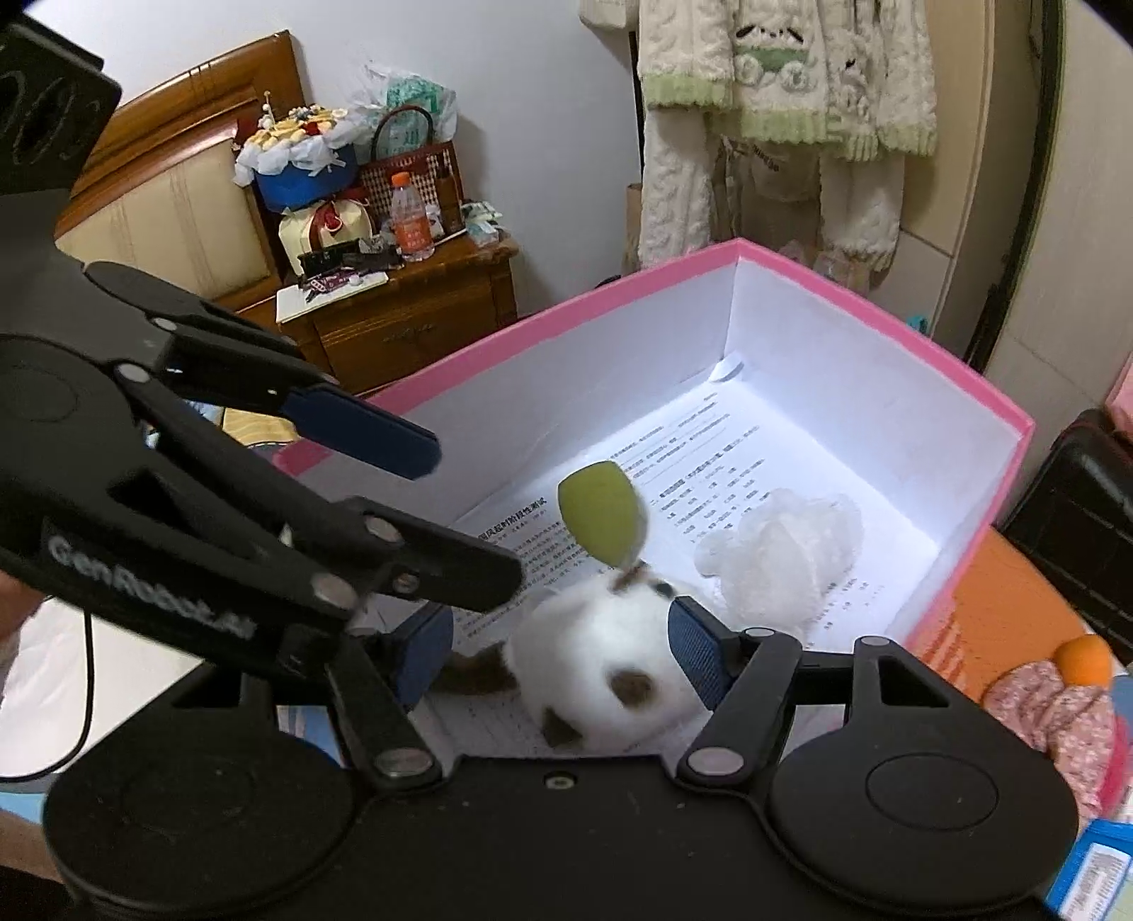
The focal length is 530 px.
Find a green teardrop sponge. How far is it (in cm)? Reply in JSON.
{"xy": [602, 521], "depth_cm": 25.8}
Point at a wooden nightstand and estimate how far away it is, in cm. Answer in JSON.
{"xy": [418, 312], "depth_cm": 90.9}
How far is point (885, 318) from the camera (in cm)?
22.1
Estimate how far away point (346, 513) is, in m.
0.091
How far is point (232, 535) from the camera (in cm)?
6.6
